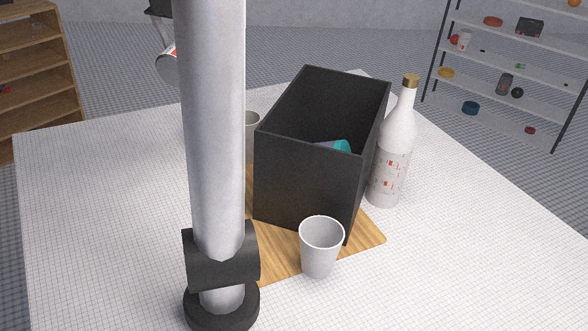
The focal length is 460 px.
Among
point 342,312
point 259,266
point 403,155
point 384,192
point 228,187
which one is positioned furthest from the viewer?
point 384,192

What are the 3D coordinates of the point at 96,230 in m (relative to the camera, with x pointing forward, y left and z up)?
(0.901, 0.387, -0.128)

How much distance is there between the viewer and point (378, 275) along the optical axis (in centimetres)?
86.2

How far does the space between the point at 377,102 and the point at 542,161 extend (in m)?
1.91

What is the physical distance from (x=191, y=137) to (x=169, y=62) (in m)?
0.36

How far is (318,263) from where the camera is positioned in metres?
0.81

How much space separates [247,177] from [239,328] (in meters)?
0.40

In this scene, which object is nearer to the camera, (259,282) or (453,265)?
(259,282)

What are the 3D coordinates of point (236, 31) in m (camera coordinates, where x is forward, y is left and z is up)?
(0.461, 0.058, 0.135)

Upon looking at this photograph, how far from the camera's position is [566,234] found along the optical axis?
983 millimetres

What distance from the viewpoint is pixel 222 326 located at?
0.71 meters

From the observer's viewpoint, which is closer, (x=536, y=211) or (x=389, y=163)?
(x=389, y=163)

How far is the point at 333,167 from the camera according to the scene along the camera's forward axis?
809 mm

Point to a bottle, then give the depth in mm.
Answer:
[394,148], 911 mm

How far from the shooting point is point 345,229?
884mm

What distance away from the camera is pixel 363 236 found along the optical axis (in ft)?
3.07

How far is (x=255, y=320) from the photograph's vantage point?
29.92 inches

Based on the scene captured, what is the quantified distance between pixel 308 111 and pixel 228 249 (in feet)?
1.78

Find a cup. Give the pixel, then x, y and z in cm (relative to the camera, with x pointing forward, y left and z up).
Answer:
(321, 238), at (86.2, -5.2, -13.6)
